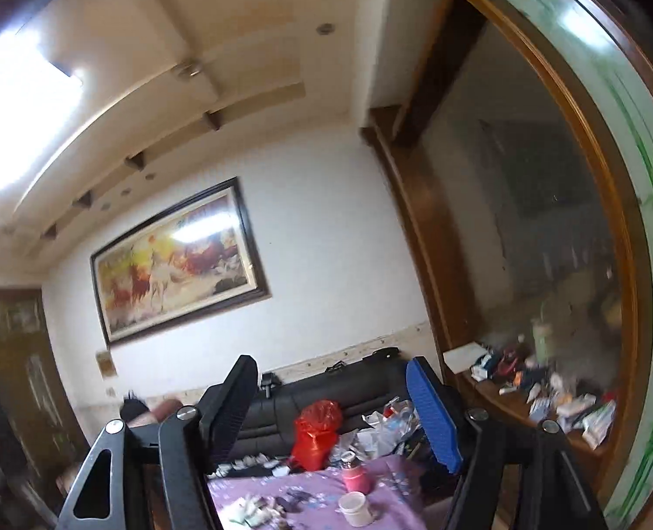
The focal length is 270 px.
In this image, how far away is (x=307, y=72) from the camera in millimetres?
1475

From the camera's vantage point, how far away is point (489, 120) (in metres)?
0.79

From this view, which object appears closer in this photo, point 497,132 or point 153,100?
point 497,132

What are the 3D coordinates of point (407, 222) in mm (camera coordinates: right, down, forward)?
(530, -288, 1694)

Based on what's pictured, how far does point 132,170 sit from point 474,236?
2564mm

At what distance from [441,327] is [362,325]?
1.955ft

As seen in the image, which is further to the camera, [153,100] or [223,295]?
[223,295]

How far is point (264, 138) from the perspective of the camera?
2141 millimetres

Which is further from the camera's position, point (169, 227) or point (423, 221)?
point (169, 227)

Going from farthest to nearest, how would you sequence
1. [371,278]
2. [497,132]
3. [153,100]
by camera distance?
[371,278] → [153,100] → [497,132]

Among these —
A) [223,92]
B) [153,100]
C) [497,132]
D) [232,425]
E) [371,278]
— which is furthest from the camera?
[371,278]

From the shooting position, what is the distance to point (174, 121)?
4.883 ft

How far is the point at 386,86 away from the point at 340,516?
2071 mm

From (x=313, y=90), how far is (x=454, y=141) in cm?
116.6

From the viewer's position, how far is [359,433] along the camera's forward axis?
1.38m

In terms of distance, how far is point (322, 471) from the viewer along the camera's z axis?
87.2cm

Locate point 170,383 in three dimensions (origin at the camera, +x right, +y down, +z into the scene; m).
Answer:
(-1.431, 1.042, 1.965)

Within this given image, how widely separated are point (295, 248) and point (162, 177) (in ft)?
4.89

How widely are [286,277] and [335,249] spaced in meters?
0.43

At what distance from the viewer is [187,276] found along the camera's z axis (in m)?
2.05

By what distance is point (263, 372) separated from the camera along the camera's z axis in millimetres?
1963

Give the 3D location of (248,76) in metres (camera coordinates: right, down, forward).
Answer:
(-0.509, -1.257, 1.395)

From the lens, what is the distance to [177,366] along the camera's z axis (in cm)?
198.2
